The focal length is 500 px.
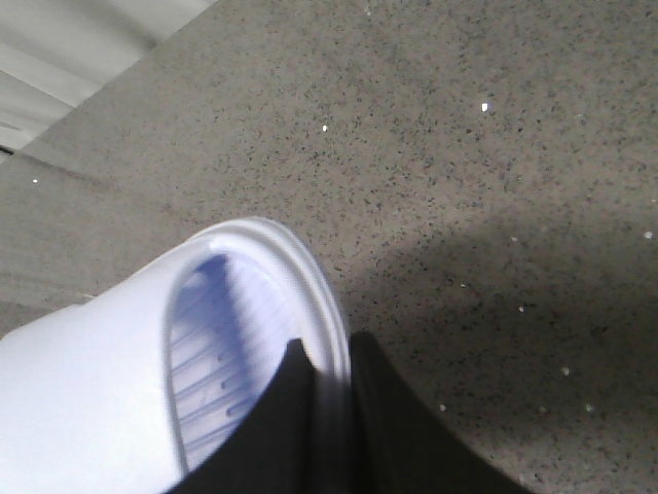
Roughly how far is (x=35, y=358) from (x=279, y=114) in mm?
313

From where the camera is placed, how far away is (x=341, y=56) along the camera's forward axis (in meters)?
0.406

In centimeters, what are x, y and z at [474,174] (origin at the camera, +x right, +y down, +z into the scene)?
(8.3, -3.6, 29.7)

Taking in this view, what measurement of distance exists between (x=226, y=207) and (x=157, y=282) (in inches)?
11.89

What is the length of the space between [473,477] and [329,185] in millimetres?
317

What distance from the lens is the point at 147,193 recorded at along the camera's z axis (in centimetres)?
54.8

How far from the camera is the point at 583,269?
0.795ft

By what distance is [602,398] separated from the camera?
221 millimetres

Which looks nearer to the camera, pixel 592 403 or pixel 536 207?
pixel 592 403

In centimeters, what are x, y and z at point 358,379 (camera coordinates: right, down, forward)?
(0.5, 2.6, 9.2)

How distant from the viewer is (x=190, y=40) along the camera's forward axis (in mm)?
585

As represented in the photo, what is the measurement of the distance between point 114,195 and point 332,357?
567mm

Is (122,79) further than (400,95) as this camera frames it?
Yes

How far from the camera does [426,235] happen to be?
0.305 m

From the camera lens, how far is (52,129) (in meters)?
0.805

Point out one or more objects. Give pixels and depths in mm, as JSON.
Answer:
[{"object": "table", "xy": [494, 153], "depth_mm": 292}]

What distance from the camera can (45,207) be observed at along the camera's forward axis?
2.388 feet

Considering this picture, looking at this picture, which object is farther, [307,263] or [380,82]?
[380,82]
